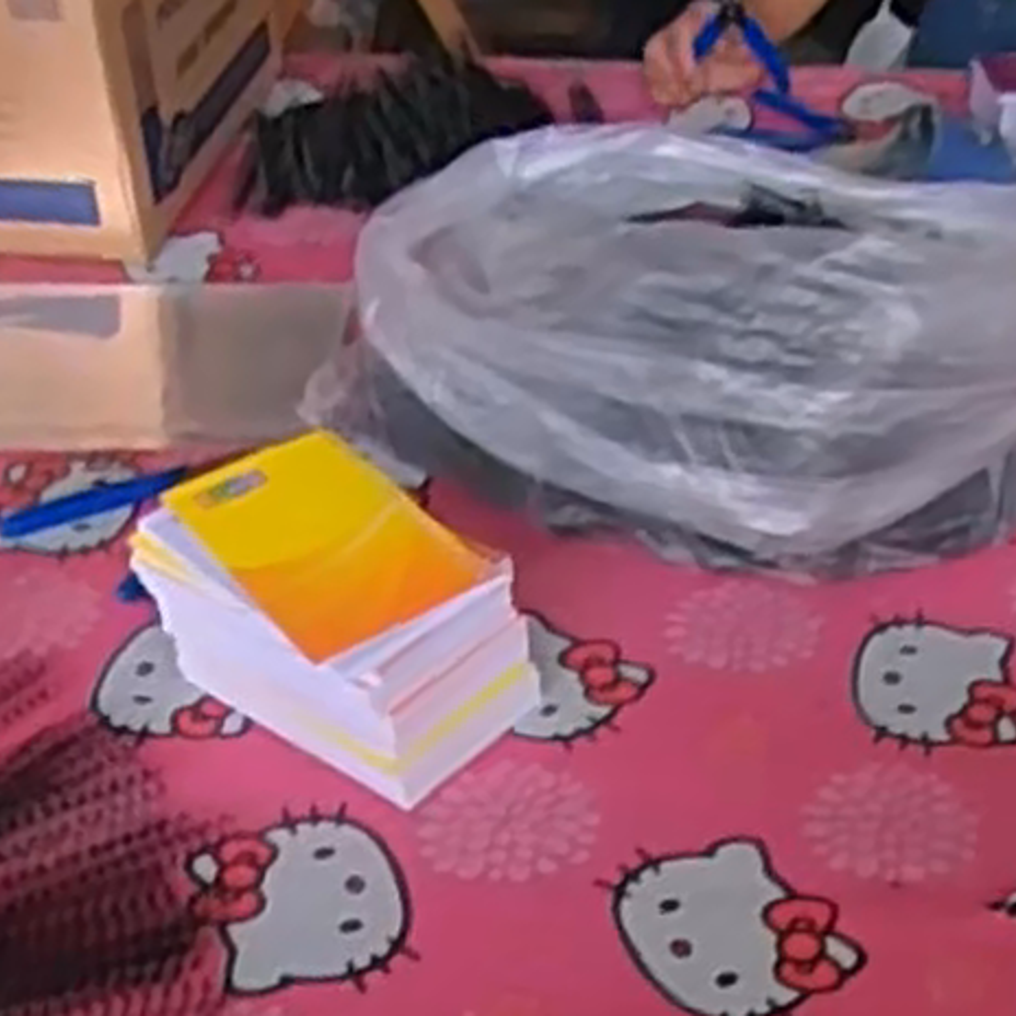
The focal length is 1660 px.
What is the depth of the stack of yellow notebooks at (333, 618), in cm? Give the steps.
Endpoints: (166, 490), (505, 734)
Real span ≈ 16.9 cm
Span in pixels = √((505 − 166)² + (734 − 490)²) = 418 px
Depth = focal length × real span / span in pixels = 1660 × 16.9 / 418 = 67.1 cm
